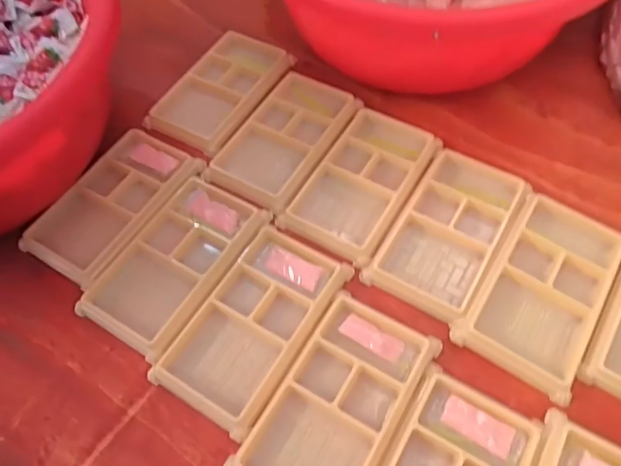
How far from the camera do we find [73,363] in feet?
1.121

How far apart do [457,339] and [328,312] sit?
87 millimetres

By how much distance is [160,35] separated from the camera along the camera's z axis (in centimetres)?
51.3

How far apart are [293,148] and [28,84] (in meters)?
0.210

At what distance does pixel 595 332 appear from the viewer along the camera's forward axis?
13.23 inches

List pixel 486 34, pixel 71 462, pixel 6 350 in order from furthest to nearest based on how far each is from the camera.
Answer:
pixel 486 34
pixel 6 350
pixel 71 462

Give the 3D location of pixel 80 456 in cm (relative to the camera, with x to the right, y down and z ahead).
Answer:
(-14.2, 13.8, 31.4)

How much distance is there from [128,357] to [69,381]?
40 mm

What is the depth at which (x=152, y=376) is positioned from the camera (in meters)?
0.335

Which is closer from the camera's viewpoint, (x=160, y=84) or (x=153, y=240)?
(x=153, y=240)

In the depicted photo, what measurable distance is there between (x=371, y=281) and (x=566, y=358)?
0.136 meters

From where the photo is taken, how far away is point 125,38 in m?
0.503

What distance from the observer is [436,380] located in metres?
0.320

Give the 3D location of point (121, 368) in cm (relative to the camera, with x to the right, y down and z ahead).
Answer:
(-12.7, 9.1, 34.2)

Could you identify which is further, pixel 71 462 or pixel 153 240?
pixel 153 240

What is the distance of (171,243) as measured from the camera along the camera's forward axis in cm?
37.9

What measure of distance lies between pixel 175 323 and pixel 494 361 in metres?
0.214

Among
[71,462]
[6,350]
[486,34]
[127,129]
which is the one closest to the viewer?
[71,462]

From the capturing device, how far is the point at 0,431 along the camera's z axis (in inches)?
12.76

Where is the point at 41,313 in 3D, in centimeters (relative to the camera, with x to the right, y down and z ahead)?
(-18.8, 5.6, 35.5)

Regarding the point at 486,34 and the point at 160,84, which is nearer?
the point at 486,34

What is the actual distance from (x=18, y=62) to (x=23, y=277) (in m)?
0.186

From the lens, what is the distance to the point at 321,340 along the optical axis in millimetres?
339
